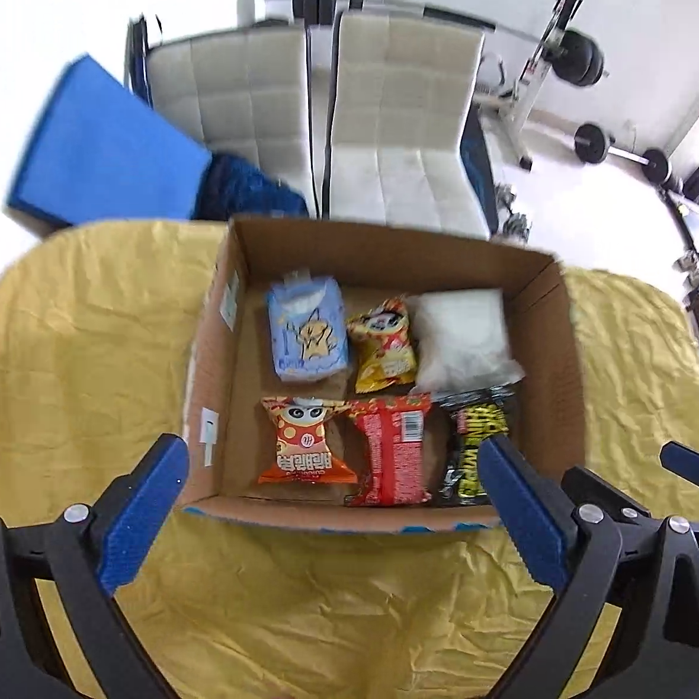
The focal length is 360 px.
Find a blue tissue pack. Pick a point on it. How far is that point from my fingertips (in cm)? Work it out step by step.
Where the fingertips would meet: at (334, 420), depth ≈ 13.1 cm
Blue tissue pack: at (307, 338), depth ≈ 33.5 cm
Ahead = object depth - fingertip depth = 33.5 - 13.1 = 20.4 cm
Right of the fingertips ≈ -2.6 cm
Down from the fingertips ≈ -2.4 cm
Total distance = sqrt(ahead^2 + right^2 + down^2) = sqrt(20.4^2 + (-2.6)^2 + (-2.4)^2) = 20.7 cm
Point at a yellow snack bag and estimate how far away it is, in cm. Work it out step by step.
Location: (383, 346)
Opposite edges: (374, 309), (388, 387)
Size in the image = sqrt((388 - 374)^2 + (387 - 309)^2) = 79 px
Real size ≈ 7.8 cm
Depth = focal length * real size / size in the image = 360 * 7.8 / 79 = 35.5 cm
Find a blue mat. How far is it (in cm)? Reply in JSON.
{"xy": [96, 149], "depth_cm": 43.5}
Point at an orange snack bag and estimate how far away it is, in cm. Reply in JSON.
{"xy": [304, 443], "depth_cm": 28.3}
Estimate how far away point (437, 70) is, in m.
0.725
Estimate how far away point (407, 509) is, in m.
0.292
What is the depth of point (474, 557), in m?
0.294
